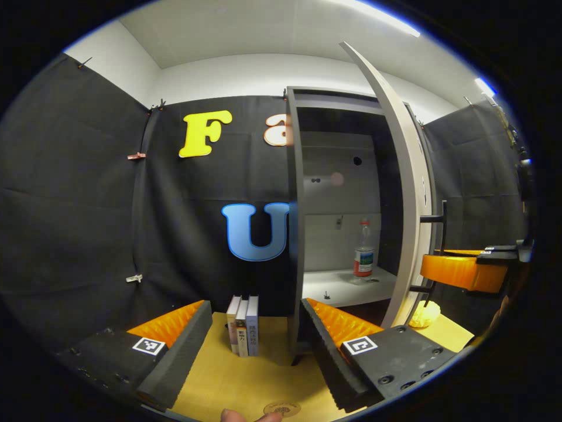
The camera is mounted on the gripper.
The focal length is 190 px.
Where along the depth axis is the spot at pixel <361, 281>, counting from the camera?
Approximately 49.9 cm
depth from camera for the spot at pixel <283, 225>
Approximately 80.0 cm
Given the spot at pixel <283, 85> and the spot at pixel <321, 232>, return the one closer to the camera.
The spot at pixel <321, 232>
depth of the spot at pixel <283, 298>
Approximately 79.5 cm
